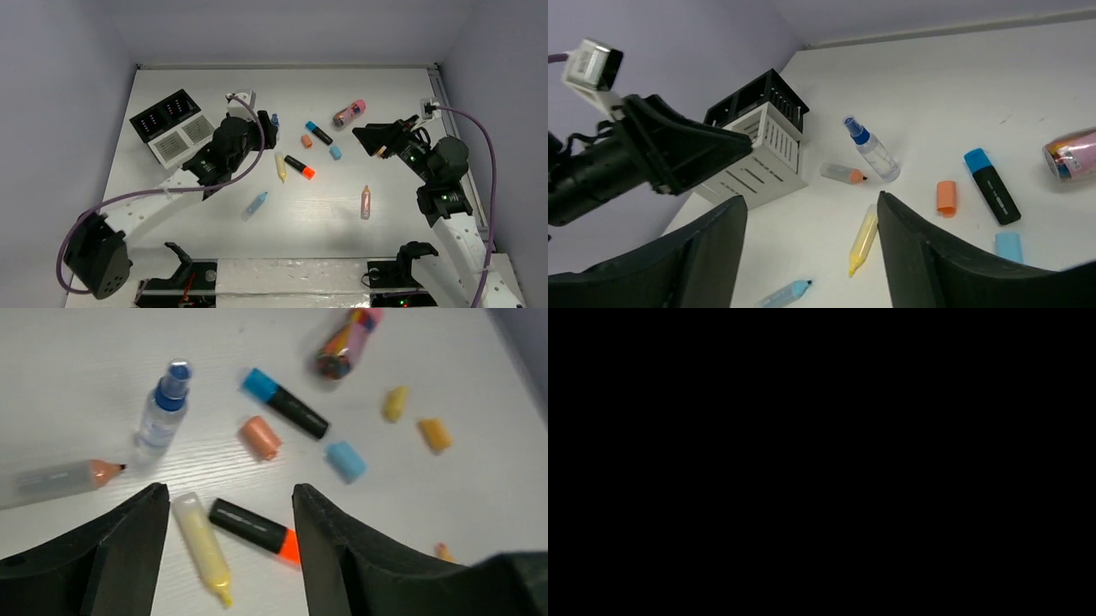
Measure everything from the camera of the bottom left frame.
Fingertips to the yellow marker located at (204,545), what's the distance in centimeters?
19.6
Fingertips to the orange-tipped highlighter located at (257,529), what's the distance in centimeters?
20.5
